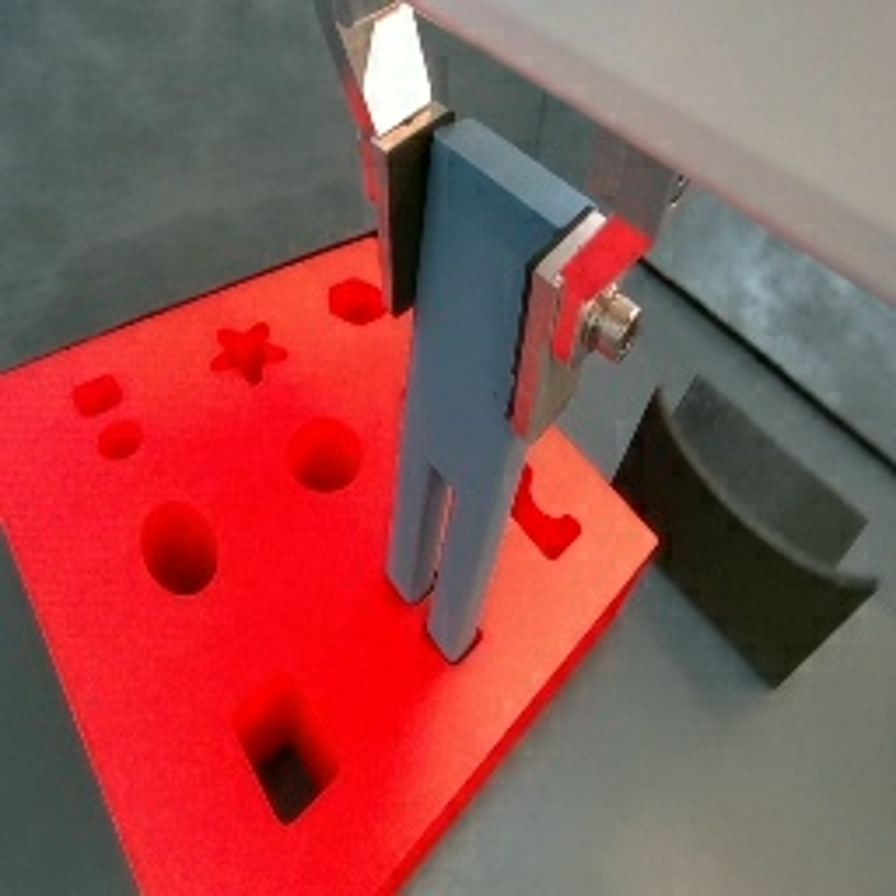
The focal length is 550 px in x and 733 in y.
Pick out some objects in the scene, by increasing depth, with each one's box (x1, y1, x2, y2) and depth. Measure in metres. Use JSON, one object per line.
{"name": "red shape sorter box", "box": [0, 238, 654, 896], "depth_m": 0.225}
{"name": "black curved block", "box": [612, 378, 875, 686], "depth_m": 0.266}

